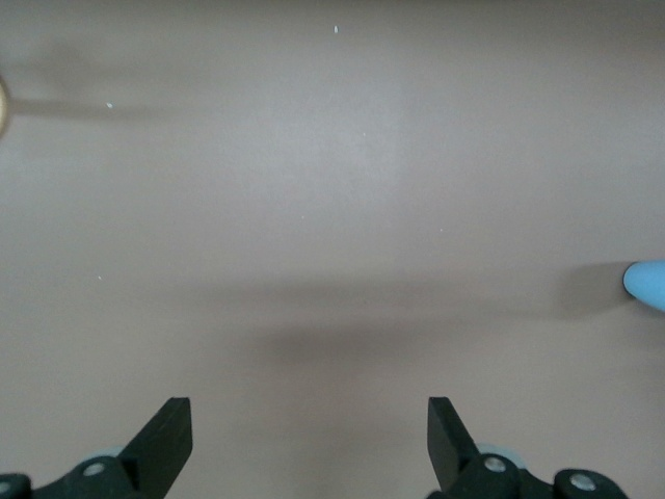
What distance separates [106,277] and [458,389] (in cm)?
55.7

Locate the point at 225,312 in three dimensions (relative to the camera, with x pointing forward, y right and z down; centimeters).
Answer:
(59.9, -16.3, 8.7)

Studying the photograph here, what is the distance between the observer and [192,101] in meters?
0.55

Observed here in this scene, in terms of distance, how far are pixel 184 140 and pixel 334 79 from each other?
8.87 inches

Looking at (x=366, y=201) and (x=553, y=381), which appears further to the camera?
(x=553, y=381)

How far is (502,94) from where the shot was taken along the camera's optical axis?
55.8 cm

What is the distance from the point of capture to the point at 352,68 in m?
0.55

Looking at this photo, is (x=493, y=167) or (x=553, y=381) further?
(x=553, y=381)

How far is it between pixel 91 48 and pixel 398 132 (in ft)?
1.42

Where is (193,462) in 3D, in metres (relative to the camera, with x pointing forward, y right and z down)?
(0.633, -0.225, 0.330)

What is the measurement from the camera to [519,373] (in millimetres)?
618

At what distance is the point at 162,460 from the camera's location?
0.13 m

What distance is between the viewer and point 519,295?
0.60 meters

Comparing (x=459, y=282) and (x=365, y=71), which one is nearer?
(x=365, y=71)

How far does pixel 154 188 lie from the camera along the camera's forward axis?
0.57 m

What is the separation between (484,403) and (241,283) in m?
0.42

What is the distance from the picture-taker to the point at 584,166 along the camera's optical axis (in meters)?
0.57

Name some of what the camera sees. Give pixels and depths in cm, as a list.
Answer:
- blue cup [648, 283]: 54.9 cm
